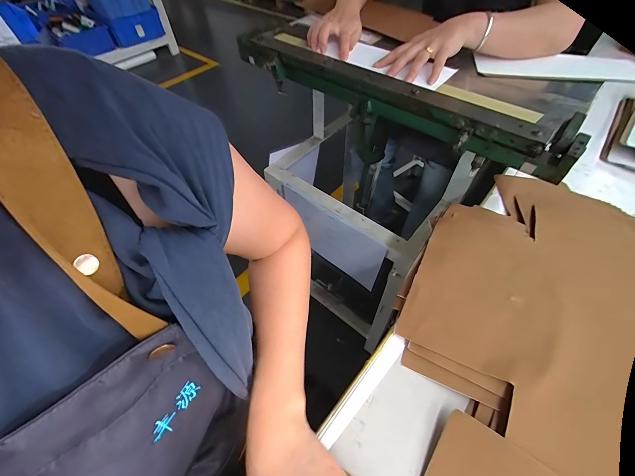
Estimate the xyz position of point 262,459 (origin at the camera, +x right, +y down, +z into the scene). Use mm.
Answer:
(-47, 191, 249)

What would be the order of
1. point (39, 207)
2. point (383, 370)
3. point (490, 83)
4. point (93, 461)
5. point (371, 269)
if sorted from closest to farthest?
point (39, 207) < point (93, 461) < point (383, 370) < point (490, 83) < point (371, 269)

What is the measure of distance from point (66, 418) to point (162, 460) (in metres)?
0.083

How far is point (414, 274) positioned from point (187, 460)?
31.1 cm

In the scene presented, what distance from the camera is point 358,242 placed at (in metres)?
0.643

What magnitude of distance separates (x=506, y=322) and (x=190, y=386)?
0.338 m

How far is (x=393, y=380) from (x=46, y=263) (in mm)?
327

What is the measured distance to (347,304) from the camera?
39.60 inches

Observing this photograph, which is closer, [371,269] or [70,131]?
[70,131]

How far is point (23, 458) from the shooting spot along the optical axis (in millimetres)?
147

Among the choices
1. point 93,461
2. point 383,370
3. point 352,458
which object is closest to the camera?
point 93,461

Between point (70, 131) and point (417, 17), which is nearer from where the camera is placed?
point (70, 131)

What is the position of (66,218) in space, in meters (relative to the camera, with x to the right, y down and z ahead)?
(-0.120, -0.009, 0.139)

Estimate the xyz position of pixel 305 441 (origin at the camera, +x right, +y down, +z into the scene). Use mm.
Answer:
(-11, 187, 267)

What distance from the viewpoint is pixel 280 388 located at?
28.4cm

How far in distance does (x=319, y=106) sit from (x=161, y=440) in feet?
2.265

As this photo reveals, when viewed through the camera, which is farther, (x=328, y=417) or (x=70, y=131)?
(x=328, y=417)

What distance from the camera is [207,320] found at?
186 mm

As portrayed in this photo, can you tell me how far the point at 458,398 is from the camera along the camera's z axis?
317 mm

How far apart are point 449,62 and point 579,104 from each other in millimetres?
222

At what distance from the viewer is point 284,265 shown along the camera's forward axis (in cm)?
34.0

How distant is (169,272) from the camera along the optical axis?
6.33 inches

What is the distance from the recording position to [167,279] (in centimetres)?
16.0
